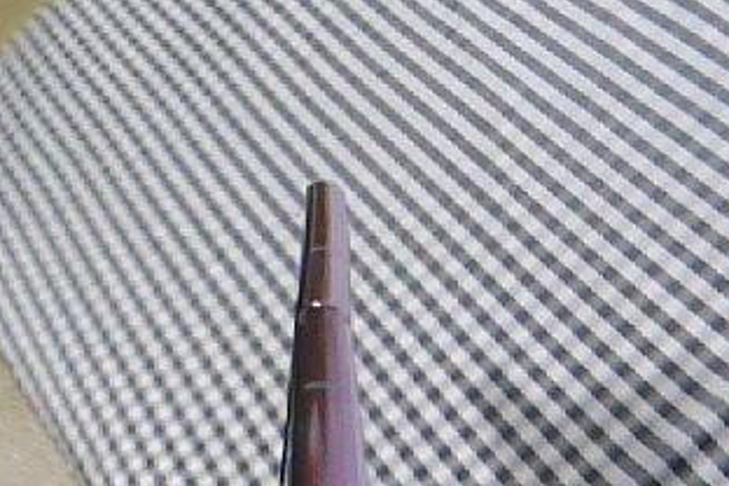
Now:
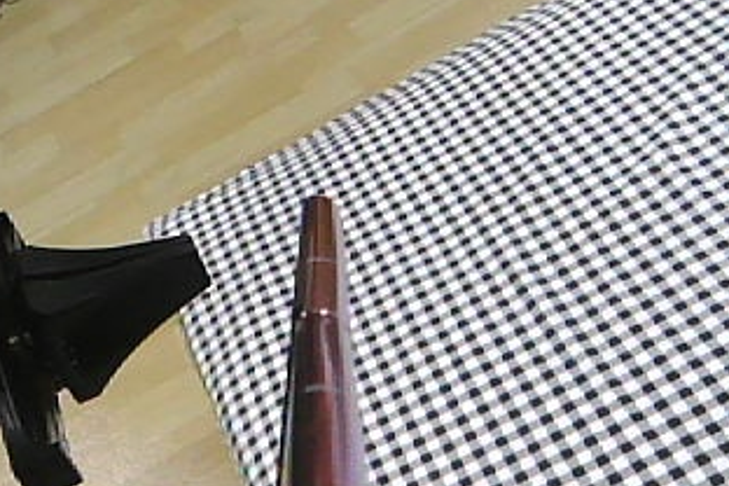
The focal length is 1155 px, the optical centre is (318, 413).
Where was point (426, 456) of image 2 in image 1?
[186, 329]
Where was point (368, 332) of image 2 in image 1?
[109, 221]
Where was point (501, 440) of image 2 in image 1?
[251, 298]
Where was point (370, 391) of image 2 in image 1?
[119, 281]
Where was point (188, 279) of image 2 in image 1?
moved
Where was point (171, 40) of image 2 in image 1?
out of view
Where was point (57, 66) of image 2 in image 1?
out of view
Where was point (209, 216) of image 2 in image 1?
out of view
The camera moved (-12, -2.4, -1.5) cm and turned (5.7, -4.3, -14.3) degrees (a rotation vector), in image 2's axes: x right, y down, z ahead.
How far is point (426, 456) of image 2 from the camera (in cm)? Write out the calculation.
Match in image 1: (186, 329)
Lens distortion: small
With the camera's turn undone = (186, 329) rotated by (-5.7, 4.3, 14.3) degrees = (283, 424)
Parallax in x = 283 - 426 = -143 px
Pixels from centre = 283 - 318 = -35 px
Depth = (focal length * move right - pixels from centre * move ahead) / parallax = (1155 * (-12) - (-35) * (-1.5)) / (-143) = (-13860 - 52.5) / (-143) = -13912.5 / (-143) = 97.3 cm
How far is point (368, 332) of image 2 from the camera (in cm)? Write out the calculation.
Match in image 1: (109, 221)
Lens distortion: small
With the camera's turn undone = (109, 221) rotated by (-5.7, 4.3, 14.3) degrees = (237, 304)
Parallax in x = 237 - 368 = -131 px
Pixels from centre = 237 - 318 = -81 px
Depth = (focal length * move right - pixels from centre * move ahead) / parallax = (1155 * (-12) - (-81) * (-1.5)) / (-131) = (-13860 - 121.5) / (-131) = -13981.5 / (-131) = 106.7 cm
